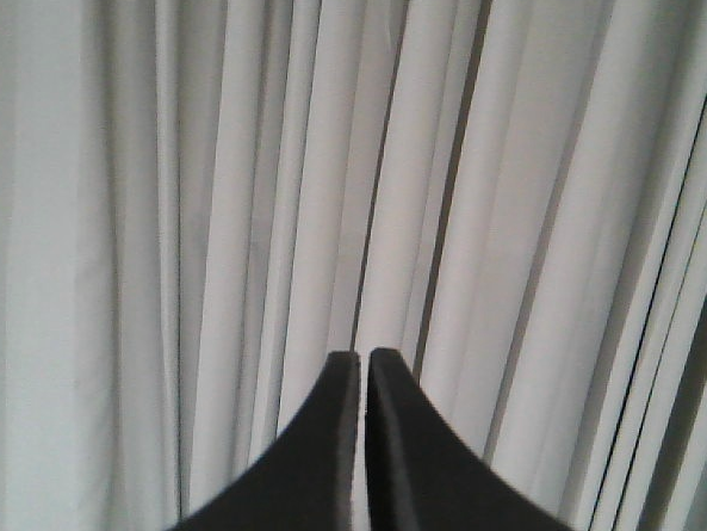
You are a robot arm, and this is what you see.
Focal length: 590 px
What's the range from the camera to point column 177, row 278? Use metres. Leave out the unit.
0.889
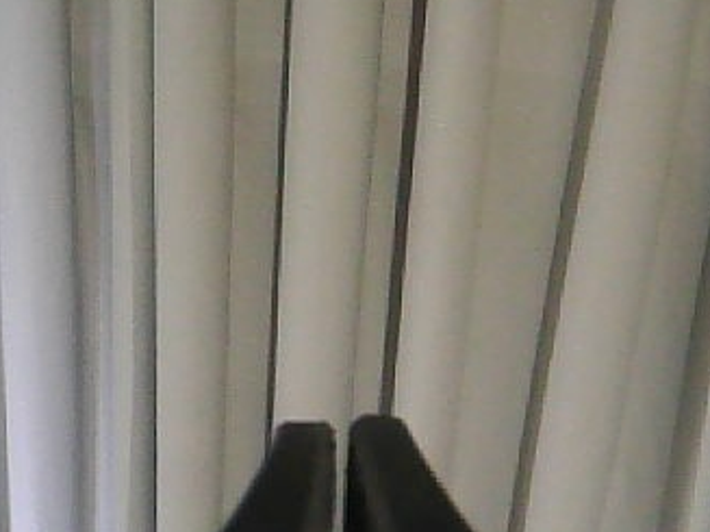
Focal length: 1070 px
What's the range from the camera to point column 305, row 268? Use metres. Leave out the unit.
0.911
